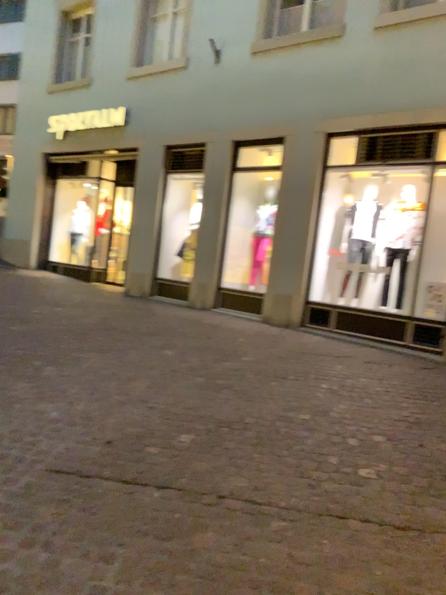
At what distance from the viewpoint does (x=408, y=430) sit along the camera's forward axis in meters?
3.55

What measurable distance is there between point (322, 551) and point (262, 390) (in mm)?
1978

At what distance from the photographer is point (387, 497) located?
2.69 m

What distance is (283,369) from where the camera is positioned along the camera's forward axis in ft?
15.6

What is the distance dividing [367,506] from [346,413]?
1206 millimetres

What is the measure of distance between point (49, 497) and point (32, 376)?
173 cm

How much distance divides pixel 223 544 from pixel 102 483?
29.8 inches

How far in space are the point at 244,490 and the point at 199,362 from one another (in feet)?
7.34

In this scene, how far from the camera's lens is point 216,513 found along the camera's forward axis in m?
2.42

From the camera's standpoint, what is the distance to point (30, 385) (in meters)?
3.82

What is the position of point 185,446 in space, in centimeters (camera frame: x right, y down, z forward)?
(-22, 96, 308)

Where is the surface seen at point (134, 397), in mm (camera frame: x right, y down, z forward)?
(-665, 810, 3785)

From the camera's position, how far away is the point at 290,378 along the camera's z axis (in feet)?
14.7

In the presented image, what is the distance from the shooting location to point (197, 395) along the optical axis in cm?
395

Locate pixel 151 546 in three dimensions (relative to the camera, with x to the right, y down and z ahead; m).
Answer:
(-0.31, 1.10, 2.14)

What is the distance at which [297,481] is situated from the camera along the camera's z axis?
2.79 metres

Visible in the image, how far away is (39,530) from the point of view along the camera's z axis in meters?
2.20
